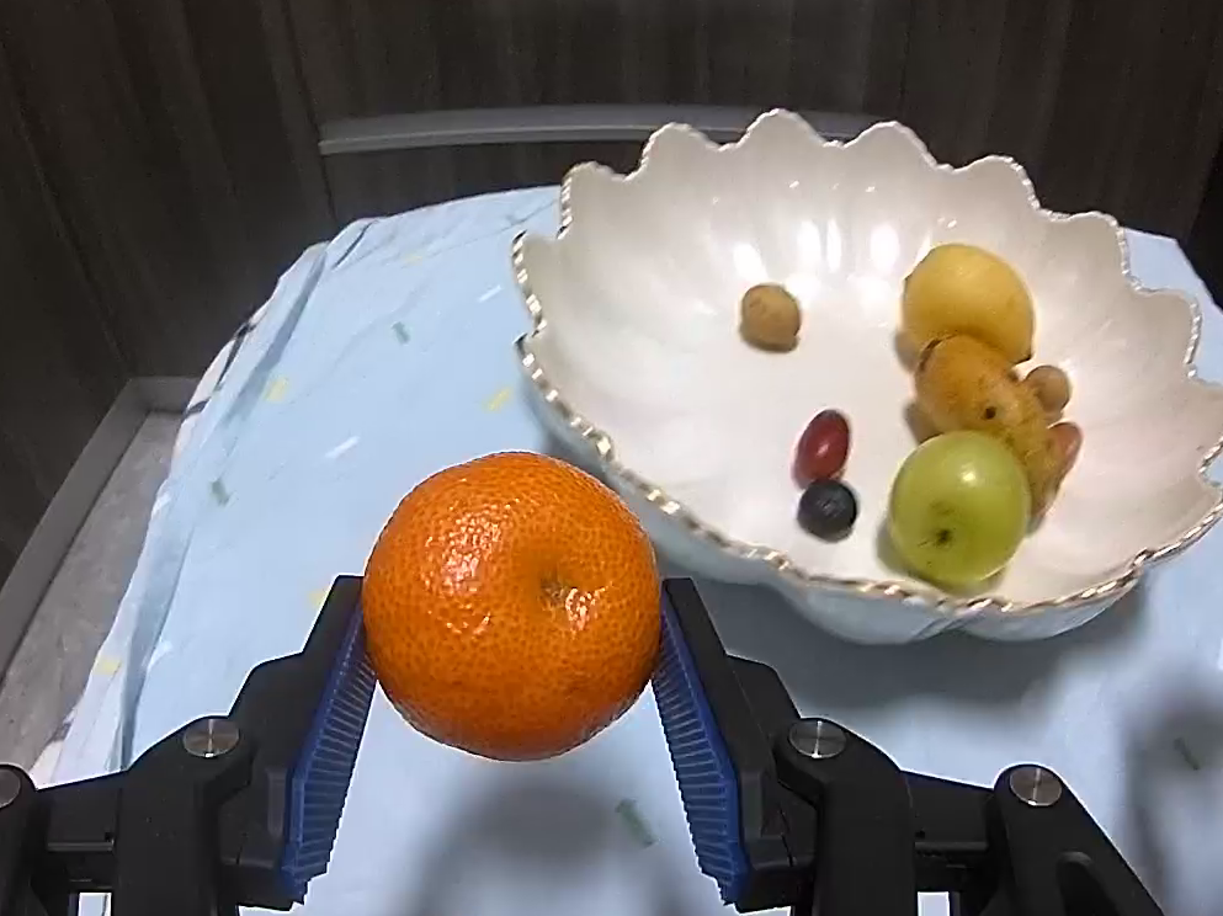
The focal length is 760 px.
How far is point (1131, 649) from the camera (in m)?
0.19
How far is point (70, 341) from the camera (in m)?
0.86
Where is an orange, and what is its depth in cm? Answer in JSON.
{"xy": [510, 580], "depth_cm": 9.7}
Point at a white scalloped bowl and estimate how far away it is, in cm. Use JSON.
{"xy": [641, 369], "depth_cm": 29.6}
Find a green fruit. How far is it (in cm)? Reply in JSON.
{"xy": [955, 520], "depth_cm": 19.7}
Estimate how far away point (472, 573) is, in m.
0.10
